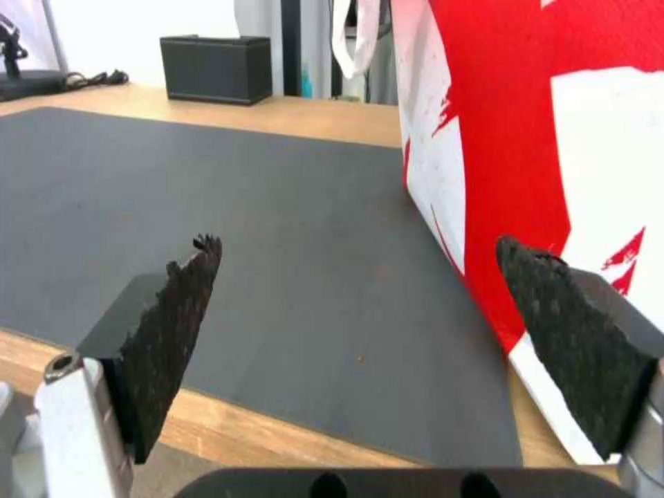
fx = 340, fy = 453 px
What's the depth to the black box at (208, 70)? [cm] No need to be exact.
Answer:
approximately 71 centimeters
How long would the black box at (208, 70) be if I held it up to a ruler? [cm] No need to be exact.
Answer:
approximately 23 centimeters
